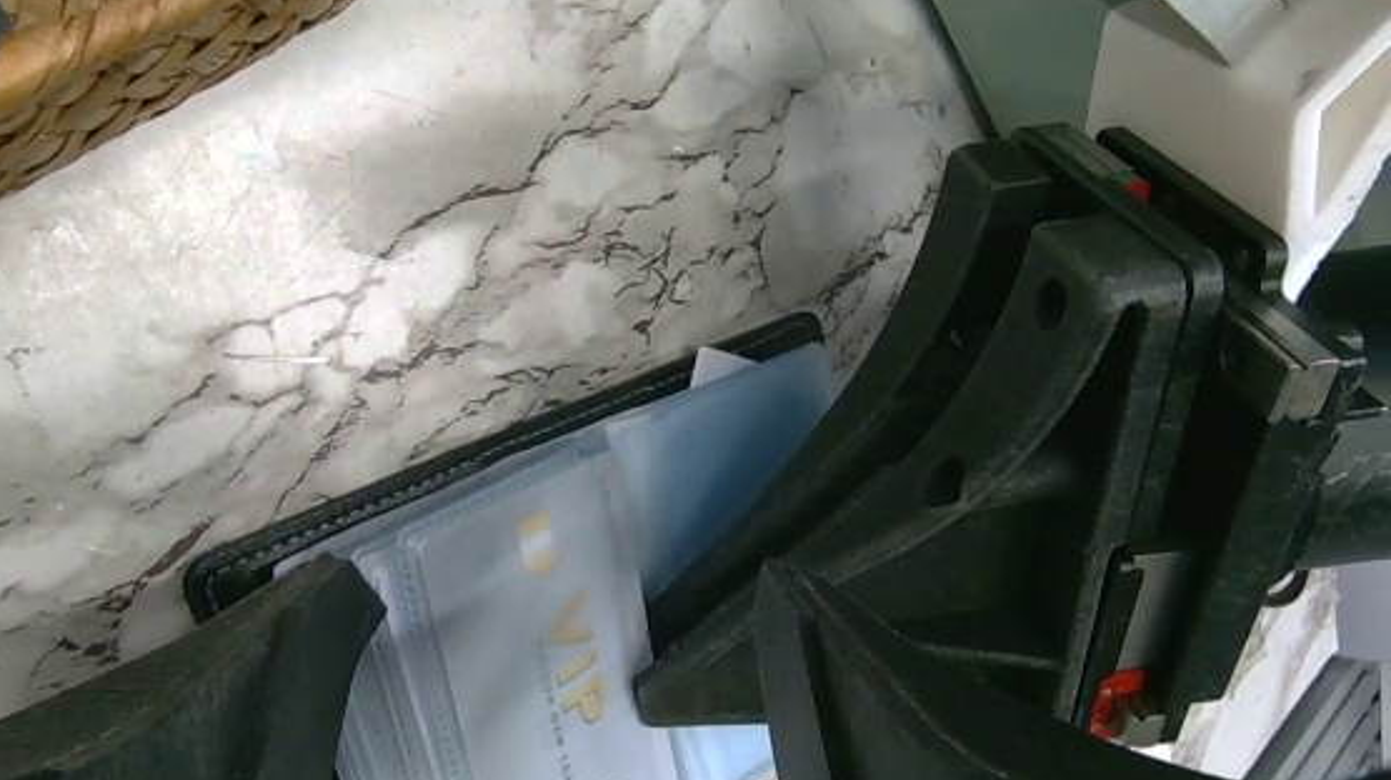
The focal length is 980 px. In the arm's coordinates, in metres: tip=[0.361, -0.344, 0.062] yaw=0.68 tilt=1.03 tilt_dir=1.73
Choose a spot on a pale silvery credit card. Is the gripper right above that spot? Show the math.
Pale silvery credit card: at (531, 581)
Spot straight below the gripper: (471, 568)
Gap right in the image ≈ 0.015 m
Gap up in the image ≈ -0.003 m
Image right, in the arm's axes = (cos(yaw), sin(yaw)) = (cos(0.68), sin(0.68)) = (0.778, 0.629)
Image up, in the arm's axes = (-sin(yaw), cos(yaw)) = (-0.629, 0.778)
Move = gap right × image right + gap up × image up = 0.015 × (0.778, 0.629) + (-0.003) × (-0.629, 0.778) = (0.014, 0.007) m
New position = tip + move = (0.361, -0.344) + (0.014, 0.007) = (0.375, -0.337) m
Length of the move = √(0.014² + 0.007²) = 0.016 m
Lined up (within 0.02 m)? 0.016 < 0.02, so yes
